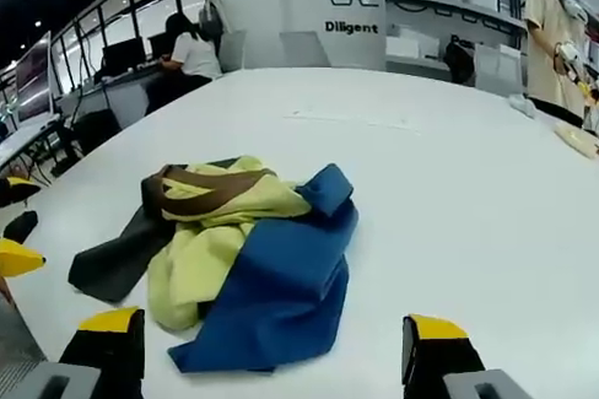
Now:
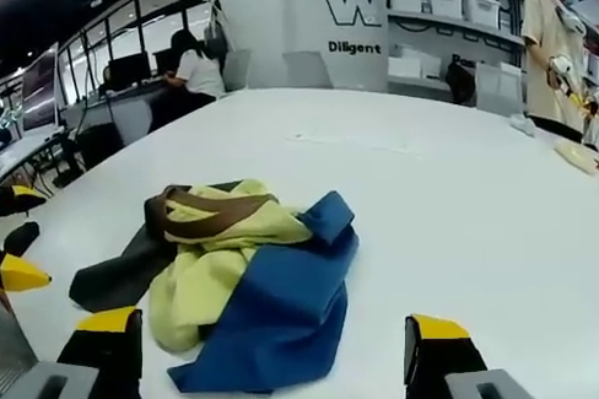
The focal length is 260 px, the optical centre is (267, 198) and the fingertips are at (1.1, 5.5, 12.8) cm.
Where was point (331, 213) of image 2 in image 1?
[330, 185]
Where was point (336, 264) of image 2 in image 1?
[336, 237]
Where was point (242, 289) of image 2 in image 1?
[240, 264]
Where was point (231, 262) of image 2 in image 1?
[229, 237]
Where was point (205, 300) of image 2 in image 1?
[204, 277]
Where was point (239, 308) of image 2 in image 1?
[239, 284]
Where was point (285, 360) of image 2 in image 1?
[286, 336]
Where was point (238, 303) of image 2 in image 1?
[237, 279]
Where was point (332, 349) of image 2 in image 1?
[333, 324]
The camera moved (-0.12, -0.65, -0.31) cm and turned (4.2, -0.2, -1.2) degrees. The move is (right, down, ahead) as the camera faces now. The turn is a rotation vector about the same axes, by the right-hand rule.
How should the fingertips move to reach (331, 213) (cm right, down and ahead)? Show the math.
Same point in image 1: (330, 185)
Lens distortion: small
Corrected for the turn = (330, 185) rotated by (-4.2, 0.2, 1.2) degrees = (331, 205)
Shift in y = 205 - 213 = -8 px, too small to triangulate
Estimated depth ~ 22.7 cm
Right of the camera = (x - centre x) * depth / focal length = (331 - 267) * 22.7 / 260 = 5.6 cm
Down from the camera = (y - centre y) * depth / focal length = (213 - 198) * 22.7 / 260 = 1.3 cm
Offset = (right, down, depth) - fingertips = (5.6, 1.3, 22.7) - (1.1, 5.5, 12.8) = (4.5, -4.2, 9.9) cm
Would closing now pinch that exact spot? no
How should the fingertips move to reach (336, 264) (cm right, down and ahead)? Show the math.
Same point in image 1: (336, 237)
Lens distortion: small
Corrected for the turn = (336, 237) rotated by (-4.2, 0.2, 1.2) degrees = (337, 258)
Shift in y = 258 - 264 = -6 px, too small to triangulate
Estimated depth ~ 21.2 cm
Right of the camera ~ 5.9 cm
Down from the camera ~ 5.7 cm
Offset = (right, down, depth) - fingertips = (5.9, 5.7, 21.2) - (1.1, 5.5, 12.8) = (4.8, 0.2, 8.4) cm
Would closing now pinch that exact spot? no
